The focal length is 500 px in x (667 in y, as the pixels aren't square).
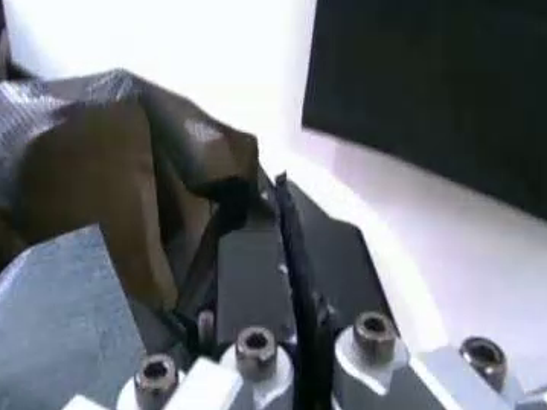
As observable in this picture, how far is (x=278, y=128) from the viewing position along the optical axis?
1.867ft

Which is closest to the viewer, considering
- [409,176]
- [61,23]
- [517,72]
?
[517,72]

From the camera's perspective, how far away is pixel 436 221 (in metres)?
0.499

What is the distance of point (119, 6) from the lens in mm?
642

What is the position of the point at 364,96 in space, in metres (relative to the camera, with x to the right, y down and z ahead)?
(0.078, -0.070, 0.438)

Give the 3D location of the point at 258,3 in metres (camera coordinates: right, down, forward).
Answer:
(-0.017, -0.159, 0.525)

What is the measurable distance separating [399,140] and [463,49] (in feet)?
0.253

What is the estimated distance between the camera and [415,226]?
1.684ft

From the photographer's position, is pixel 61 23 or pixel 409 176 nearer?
pixel 409 176

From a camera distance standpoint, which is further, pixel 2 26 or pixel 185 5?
pixel 2 26

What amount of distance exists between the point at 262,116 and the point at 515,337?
1.011ft

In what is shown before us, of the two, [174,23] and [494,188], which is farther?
[174,23]

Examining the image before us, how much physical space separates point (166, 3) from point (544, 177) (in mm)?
425

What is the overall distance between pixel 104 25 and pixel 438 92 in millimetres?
467

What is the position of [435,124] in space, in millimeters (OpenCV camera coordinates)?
(132, -50, 422)

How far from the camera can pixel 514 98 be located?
15.28 inches

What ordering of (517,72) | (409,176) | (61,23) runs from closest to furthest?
1. (517,72)
2. (409,176)
3. (61,23)

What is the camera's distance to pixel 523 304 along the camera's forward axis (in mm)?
477

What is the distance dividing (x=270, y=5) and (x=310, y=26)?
0.157 feet

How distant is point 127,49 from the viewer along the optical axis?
2.173ft

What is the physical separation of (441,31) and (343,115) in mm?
97

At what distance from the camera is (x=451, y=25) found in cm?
38.8

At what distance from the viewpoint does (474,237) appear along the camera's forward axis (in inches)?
18.98
